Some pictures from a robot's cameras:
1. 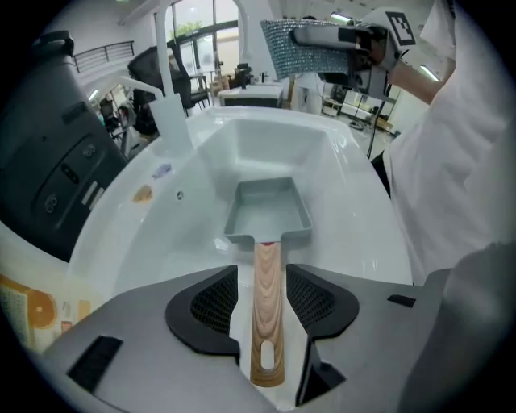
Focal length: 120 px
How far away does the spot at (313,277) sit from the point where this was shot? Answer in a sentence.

The distance from the camera to the spot at (313,277) is 65 millimeters.

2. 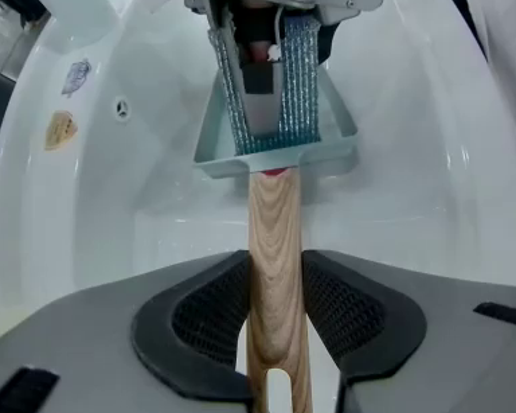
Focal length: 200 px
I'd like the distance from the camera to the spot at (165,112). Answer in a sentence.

The spot at (165,112) lies at roughly 239 millimeters from the camera.

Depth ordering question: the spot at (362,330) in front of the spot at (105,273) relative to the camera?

yes

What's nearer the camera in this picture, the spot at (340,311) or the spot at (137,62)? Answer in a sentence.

Between the spot at (340,311) and the spot at (137,62), the one closer to the camera is the spot at (340,311).

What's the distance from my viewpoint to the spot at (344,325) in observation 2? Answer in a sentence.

The spot at (344,325) in observation 2 has a depth from the camera of 85 millimeters.

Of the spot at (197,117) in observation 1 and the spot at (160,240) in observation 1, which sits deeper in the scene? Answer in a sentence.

Of the spot at (197,117) in observation 1 and the spot at (160,240) in observation 1, the camera is farther from the spot at (197,117) in observation 1.

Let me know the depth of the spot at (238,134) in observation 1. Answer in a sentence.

The distance from the camera to the spot at (238,134) in observation 1 is 347 millimeters.

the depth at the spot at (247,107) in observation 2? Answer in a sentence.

Along the camera's viewing axis, the spot at (247,107) in observation 2 is 133 millimeters out.

